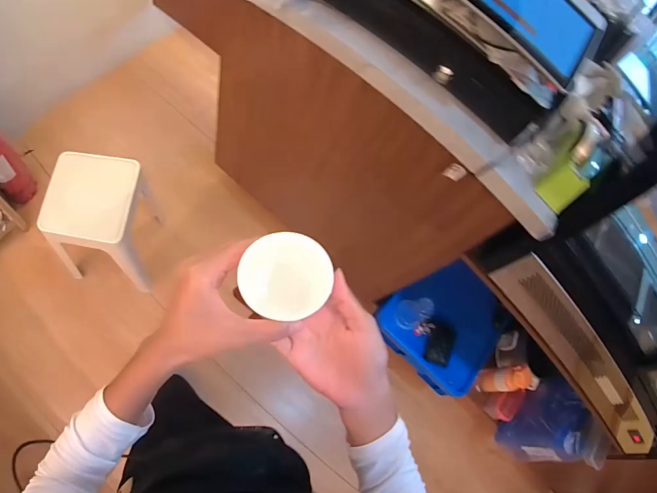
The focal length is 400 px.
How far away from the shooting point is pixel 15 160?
101.2cm

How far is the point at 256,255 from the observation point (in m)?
0.301

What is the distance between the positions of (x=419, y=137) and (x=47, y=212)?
0.892 m

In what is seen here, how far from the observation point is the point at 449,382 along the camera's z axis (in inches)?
46.54

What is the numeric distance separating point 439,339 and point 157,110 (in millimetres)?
1310

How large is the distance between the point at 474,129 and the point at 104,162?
2.785 feet

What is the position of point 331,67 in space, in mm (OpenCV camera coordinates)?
(17, -311, 661)

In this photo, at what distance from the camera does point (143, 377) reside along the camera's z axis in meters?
0.302

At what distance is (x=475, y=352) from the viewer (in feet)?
4.191

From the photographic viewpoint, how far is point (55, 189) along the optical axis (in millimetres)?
849

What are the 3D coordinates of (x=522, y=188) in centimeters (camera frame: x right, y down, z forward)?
(31.7, -8.4, 58.8)

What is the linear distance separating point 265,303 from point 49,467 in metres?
0.280

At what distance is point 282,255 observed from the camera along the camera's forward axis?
11.93 inches

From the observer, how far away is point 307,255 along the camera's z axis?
12.12 inches

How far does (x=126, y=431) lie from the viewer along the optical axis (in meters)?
0.308

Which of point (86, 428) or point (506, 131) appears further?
point (506, 131)

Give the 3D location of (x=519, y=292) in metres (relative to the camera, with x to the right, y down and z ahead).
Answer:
(0.407, 0.100, 0.772)

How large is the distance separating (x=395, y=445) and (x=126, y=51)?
1.672 metres

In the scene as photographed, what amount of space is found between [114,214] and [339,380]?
2.578ft
